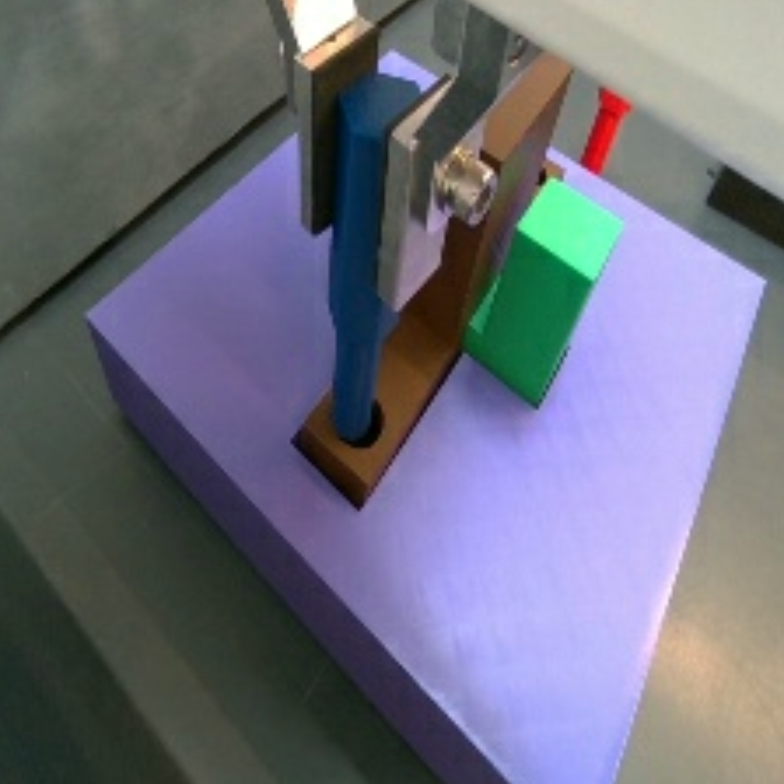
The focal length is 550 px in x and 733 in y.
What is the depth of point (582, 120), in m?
0.423
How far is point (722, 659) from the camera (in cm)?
23.3
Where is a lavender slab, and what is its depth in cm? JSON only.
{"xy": [498, 596], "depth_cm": 18.6}
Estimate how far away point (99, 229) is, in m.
0.323
